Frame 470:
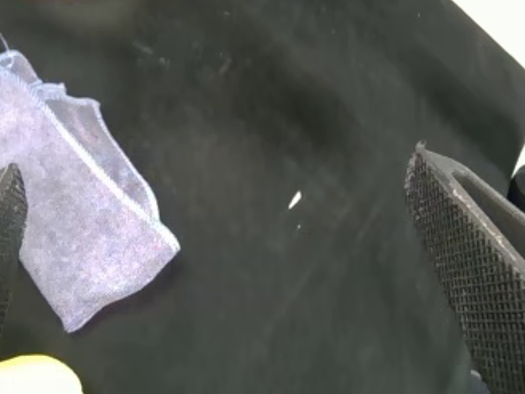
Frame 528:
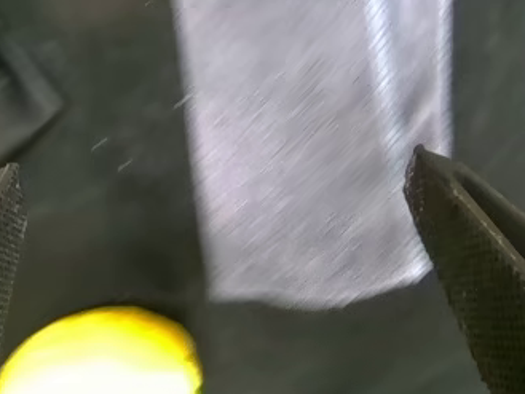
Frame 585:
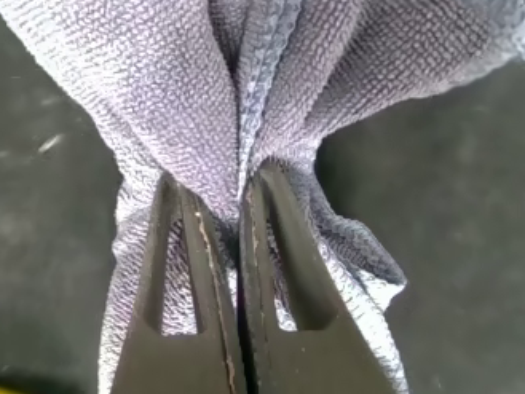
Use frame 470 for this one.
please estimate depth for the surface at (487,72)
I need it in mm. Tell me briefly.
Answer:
About 720 millimetres.
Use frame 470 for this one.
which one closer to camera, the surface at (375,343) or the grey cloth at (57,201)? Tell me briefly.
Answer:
The grey cloth at (57,201), it seems.
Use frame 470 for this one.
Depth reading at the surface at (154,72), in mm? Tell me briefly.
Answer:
Roughly 423 millimetres from the viewpoint.
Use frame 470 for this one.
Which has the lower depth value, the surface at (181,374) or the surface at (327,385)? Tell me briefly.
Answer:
The nearer one is the surface at (181,374).
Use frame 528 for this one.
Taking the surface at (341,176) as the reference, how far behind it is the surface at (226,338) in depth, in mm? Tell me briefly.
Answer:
38 millimetres.
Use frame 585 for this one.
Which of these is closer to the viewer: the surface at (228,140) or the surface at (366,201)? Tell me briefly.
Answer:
Looks like the surface at (228,140).
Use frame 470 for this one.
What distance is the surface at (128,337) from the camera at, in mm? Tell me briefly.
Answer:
Maybe 313 millimetres.
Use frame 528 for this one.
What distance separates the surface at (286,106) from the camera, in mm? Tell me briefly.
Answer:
The camera is 190 millimetres from the surface at (286,106).
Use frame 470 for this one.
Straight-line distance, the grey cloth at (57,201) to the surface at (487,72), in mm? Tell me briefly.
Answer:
My estimate is 608 millimetres.
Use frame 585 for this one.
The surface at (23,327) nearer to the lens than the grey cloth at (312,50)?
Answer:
No.
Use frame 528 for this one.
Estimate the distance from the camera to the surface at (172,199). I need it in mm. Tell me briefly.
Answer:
Somewhere near 207 millimetres.
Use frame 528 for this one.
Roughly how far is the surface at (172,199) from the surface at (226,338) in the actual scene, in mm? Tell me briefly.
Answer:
It comes to 75 millimetres.
